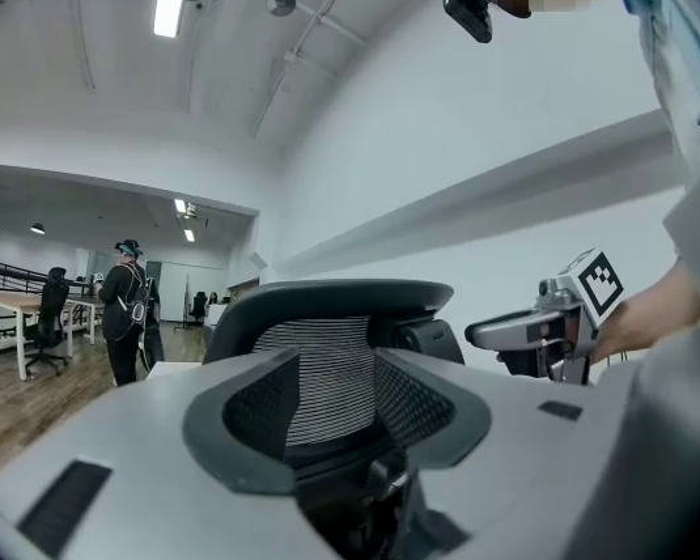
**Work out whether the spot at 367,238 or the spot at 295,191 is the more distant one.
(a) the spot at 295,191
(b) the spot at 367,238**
a

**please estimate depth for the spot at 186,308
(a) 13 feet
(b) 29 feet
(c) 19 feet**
a

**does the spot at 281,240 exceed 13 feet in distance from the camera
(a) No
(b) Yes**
a

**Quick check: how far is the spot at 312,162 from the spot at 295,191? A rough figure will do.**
1 foot

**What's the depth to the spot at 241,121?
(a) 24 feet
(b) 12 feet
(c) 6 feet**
c

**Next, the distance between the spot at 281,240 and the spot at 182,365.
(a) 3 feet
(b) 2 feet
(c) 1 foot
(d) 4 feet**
d

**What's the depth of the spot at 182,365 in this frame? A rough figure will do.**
3 feet

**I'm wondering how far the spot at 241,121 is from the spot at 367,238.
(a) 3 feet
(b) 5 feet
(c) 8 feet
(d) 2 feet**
c

